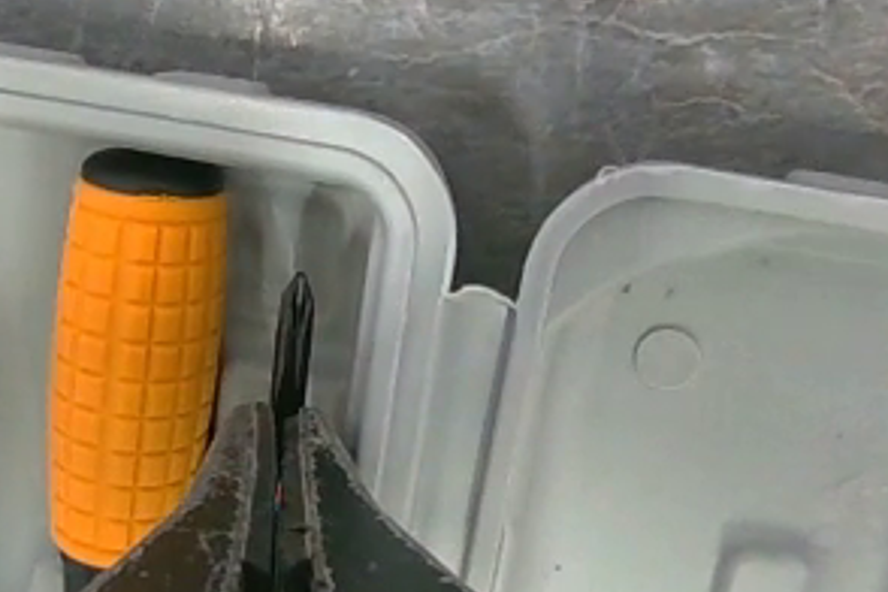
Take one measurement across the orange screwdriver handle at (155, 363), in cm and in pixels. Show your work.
Physical size ≈ 2.1 cm
Opposite edges: (55, 354), (215, 369)
Size in the image = √((215 − 55)² + (369 − 354)²) = 161 px
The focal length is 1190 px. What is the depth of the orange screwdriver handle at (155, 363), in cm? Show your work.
Depth = focal length × physical size / size in the image = 1190 × 2.1 / 161 = 15.5 cm
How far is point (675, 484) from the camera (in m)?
0.155
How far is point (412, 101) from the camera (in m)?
0.156
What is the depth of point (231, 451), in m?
0.128
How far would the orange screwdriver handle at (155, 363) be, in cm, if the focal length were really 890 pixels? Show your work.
Depth = focal length × physical size / size in the image = 890 × 2.1 / 161 = 11.6 cm
